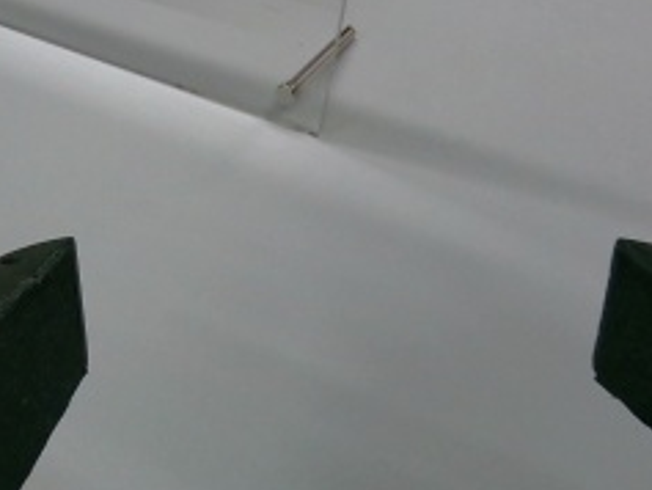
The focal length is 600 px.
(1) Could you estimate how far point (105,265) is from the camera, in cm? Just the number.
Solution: 18
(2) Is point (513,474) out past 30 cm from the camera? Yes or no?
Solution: no
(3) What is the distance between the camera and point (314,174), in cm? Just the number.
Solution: 21
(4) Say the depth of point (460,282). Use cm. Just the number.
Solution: 19
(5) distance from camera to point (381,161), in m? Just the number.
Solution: 0.22
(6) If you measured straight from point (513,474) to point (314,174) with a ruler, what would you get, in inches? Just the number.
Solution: 4
